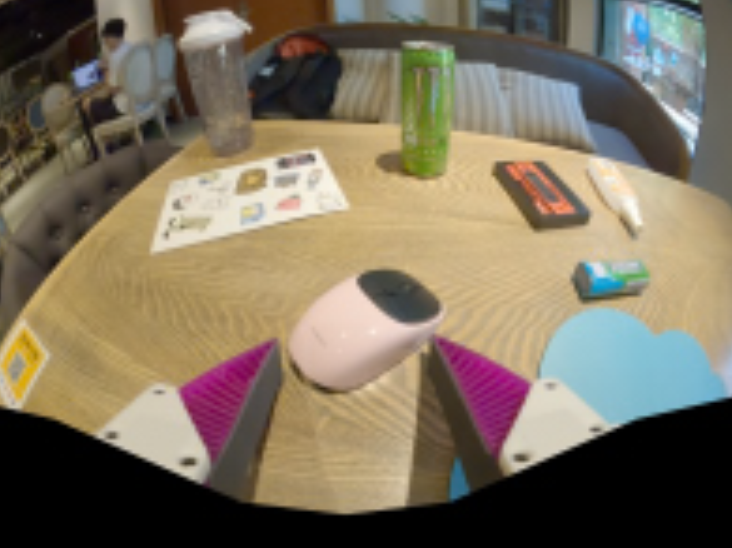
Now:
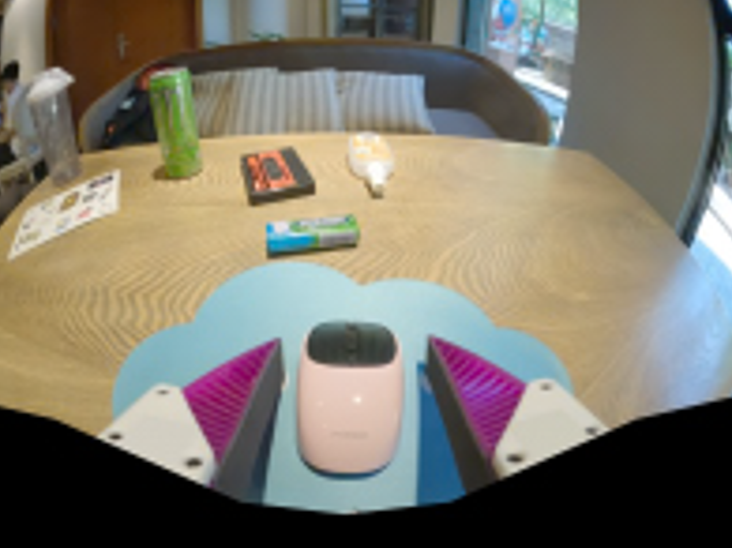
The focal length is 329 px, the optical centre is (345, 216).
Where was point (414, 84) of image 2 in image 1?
[573, 93]
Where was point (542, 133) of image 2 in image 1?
[683, 163]
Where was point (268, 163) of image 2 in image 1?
[532, 177]
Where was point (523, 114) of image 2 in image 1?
[667, 141]
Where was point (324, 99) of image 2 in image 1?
[491, 95]
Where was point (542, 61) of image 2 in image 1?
[674, 87]
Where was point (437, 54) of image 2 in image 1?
[589, 64]
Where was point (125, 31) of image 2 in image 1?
[247, 0]
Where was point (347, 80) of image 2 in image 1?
[508, 79]
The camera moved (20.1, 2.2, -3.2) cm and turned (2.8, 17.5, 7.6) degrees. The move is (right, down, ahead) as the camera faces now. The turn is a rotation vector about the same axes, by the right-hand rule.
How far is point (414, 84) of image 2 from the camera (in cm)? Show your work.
In image 1: (573, 93)
Lens distortion: too large to triangulate
Depth ≈ 123.9 cm
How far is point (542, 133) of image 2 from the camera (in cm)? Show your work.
In image 1: (683, 163)
Lens distortion: too large to triangulate
Depth ≈ 94.0 cm
